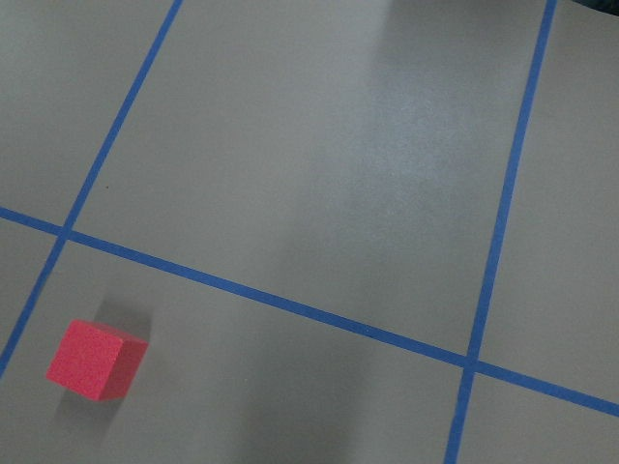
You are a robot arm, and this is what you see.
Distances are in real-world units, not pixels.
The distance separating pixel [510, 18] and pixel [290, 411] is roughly 46.0 cm.
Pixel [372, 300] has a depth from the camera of 40.9 cm.
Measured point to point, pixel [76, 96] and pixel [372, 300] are 38.1 cm apart.
